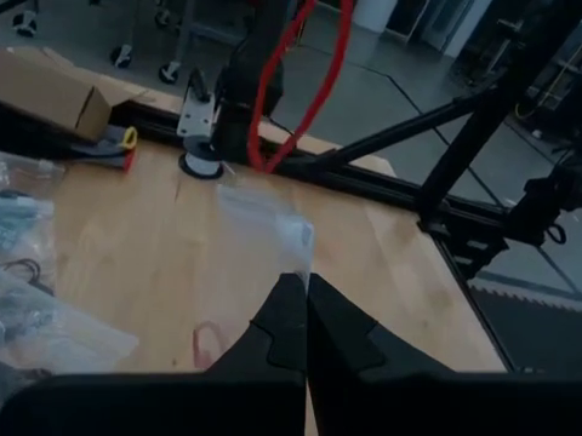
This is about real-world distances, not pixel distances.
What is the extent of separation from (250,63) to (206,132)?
5.38 inches

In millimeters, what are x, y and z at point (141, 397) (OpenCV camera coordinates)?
(-14, 16, 34)

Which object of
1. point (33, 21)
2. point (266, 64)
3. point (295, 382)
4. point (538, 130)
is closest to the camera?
point (295, 382)

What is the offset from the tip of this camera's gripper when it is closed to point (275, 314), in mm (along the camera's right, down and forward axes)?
(-7, -1, -31)

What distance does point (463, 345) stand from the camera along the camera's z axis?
1.588 ft

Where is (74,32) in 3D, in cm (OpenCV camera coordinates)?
(-147.4, -126.6, 257.2)

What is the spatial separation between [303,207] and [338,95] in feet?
10.69

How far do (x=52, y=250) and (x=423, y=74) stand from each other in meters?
5.71

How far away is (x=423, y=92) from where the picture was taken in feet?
15.48

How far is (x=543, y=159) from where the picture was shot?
15.051ft

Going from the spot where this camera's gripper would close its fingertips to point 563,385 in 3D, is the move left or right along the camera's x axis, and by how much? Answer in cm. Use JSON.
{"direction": "right", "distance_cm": 2.1}

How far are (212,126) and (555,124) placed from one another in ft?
18.81

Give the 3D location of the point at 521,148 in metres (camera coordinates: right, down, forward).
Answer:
(2.637, -0.798, 4.630)

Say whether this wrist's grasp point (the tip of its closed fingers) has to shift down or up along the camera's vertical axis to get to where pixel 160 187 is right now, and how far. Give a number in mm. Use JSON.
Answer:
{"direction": "up", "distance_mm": 60}

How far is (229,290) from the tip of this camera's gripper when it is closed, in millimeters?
315

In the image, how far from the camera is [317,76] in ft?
12.48

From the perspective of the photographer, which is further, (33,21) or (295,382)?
(33,21)

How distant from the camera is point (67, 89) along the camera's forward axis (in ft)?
1.31

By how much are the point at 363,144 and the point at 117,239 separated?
39.3 cm

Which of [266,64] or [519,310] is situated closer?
[266,64]

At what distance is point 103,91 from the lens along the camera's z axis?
52.3 centimetres

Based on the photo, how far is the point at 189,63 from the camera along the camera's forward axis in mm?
2785

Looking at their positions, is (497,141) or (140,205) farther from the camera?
(497,141)

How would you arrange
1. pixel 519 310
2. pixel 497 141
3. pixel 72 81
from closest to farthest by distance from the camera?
pixel 72 81
pixel 519 310
pixel 497 141

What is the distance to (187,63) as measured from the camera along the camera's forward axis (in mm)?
2771

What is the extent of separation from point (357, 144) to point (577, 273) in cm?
259.9

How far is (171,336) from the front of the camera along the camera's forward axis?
13.57 inches
